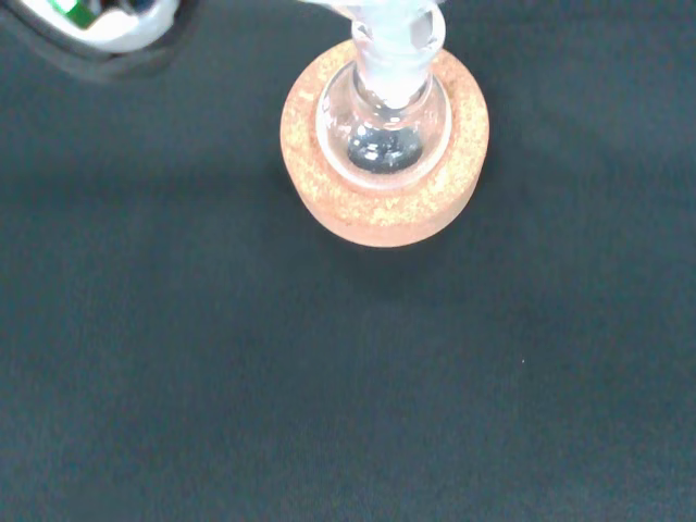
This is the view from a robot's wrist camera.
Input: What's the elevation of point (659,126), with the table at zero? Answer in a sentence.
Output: Measured up from the table, point (659,126) is at 0 millimetres.
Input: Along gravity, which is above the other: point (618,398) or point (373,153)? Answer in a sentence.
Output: The one that's higher is point (373,153).
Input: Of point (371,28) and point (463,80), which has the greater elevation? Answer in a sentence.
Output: Of point (371,28) and point (463,80), point (371,28) is higher.
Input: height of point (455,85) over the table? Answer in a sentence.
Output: Relative to the table, the height of point (455,85) is 28 millimetres.
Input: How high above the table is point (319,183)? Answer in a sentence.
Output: Measured up from the table, point (319,183) is at 27 millimetres.
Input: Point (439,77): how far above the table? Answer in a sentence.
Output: Point (439,77) is 29 millimetres above the table.
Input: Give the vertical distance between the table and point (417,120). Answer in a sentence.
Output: Measured up from the table, point (417,120) is at 41 millimetres.
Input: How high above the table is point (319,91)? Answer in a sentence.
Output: Measured up from the table, point (319,91) is at 30 millimetres.
